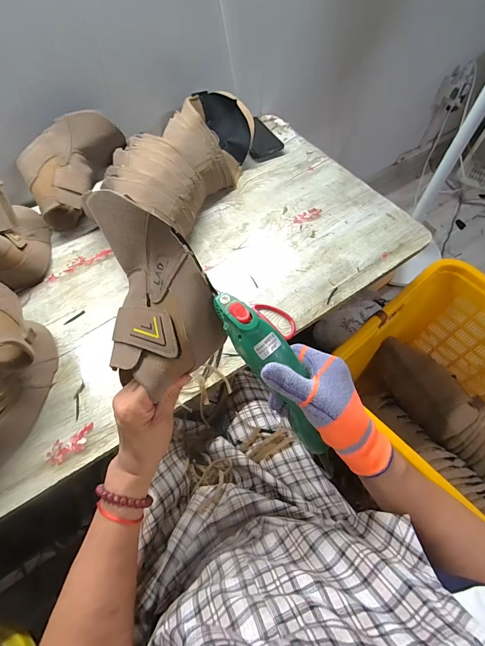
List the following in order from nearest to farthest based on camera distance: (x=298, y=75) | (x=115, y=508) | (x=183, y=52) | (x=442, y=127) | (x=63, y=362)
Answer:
(x=115, y=508)
(x=63, y=362)
(x=183, y=52)
(x=298, y=75)
(x=442, y=127)

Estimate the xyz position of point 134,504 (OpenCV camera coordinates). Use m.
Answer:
(-0.108, 0.183, 0.323)

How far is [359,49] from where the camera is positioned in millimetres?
1010

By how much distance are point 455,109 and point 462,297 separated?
3.562 ft

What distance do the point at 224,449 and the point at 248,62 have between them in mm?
1163

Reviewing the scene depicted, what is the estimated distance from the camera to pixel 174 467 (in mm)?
505

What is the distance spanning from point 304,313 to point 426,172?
4.804ft

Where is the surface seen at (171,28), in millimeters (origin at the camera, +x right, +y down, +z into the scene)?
(-150, -628, 687)

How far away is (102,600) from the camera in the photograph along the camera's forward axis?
11.70 inches

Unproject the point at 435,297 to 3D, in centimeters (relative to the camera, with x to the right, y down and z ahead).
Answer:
(54.3, -7.3, 90.8)

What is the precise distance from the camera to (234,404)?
0.579 metres

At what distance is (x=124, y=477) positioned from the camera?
0.328 meters

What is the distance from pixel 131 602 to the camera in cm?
31.4

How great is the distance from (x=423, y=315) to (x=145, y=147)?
869 mm

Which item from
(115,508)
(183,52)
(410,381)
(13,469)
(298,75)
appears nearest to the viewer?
(115,508)

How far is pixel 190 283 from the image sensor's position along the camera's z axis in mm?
318

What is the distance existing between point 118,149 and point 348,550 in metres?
0.762

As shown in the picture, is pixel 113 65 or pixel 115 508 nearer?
pixel 115 508

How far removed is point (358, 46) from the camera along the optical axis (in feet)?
3.291

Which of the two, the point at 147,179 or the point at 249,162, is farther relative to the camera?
the point at 249,162

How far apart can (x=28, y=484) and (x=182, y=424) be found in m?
0.228

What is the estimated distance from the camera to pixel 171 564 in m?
0.414

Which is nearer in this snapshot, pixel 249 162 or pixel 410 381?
pixel 249 162
